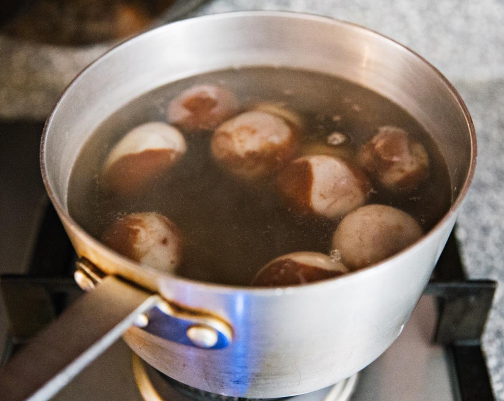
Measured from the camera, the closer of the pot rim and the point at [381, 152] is the pot rim.
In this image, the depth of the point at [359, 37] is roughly 48.5 centimeters.
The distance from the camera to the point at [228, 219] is 46.2 centimeters.
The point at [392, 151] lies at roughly 48.8 centimeters from the camera.
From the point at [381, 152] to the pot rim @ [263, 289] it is 17.7 centimeters.
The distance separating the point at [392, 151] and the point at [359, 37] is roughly 7.2 centimeters.
